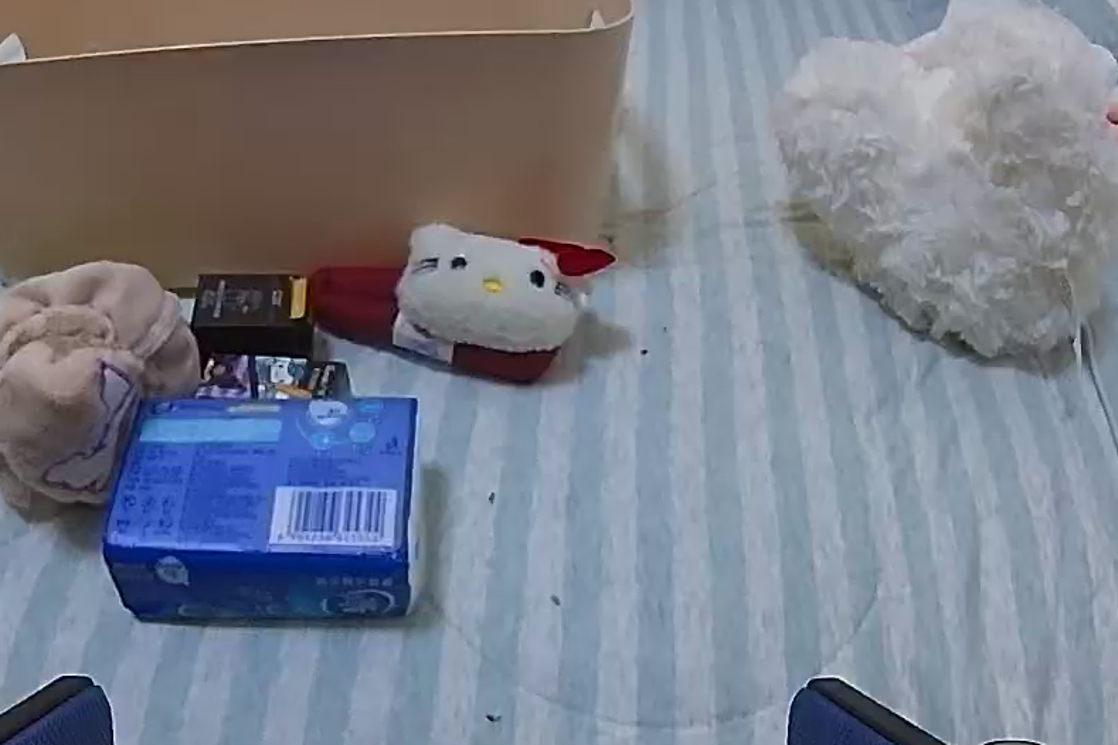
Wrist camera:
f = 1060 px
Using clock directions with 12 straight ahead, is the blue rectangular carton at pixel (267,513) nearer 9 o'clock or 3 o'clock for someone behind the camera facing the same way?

9 o'clock

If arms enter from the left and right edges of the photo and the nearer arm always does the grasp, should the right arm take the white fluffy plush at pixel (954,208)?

yes

